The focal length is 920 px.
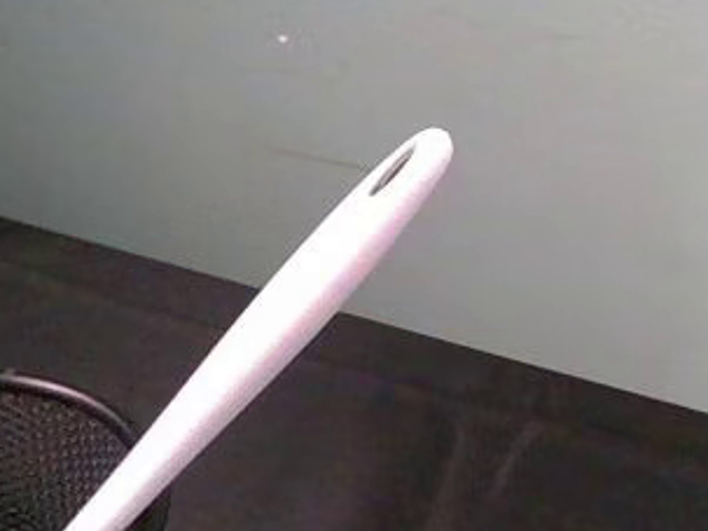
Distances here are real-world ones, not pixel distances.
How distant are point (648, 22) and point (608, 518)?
16.02 inches

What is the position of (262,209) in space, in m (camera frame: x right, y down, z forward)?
(-0.075, -0.047, 0.807)

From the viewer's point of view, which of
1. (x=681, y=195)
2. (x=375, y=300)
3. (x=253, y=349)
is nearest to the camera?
(x=253, y=349)

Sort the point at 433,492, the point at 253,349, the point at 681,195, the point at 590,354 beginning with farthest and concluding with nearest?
1. the point at 590,354
2. the point at 681,195
3. the point at 433,492
4. the point at 253,349

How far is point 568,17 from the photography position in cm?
63.9

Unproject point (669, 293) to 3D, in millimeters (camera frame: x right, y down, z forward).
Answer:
(245, 22, 691)

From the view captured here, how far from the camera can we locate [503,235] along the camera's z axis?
728 millimetres

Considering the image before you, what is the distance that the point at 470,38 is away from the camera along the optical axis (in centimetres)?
67.4

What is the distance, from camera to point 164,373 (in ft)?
1.267

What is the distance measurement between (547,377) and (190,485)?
159 millimetres

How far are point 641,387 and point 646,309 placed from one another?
71mm

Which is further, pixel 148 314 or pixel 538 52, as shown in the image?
pixel 538 52

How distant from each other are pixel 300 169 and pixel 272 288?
2.023 feet

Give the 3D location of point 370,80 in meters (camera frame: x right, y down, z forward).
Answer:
(0.014, -0.141, 0.719)

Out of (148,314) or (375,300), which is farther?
(375,300)

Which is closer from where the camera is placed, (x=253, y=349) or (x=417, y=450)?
(x=253, y=349)

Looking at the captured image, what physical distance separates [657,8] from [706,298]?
0.726 ft

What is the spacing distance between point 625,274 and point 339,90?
265mm

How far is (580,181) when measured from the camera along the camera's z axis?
684mm

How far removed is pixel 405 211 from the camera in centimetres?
15.6

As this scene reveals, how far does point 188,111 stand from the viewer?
0.796m

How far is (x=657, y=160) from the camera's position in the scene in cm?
65.4

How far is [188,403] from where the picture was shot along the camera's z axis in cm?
16.6
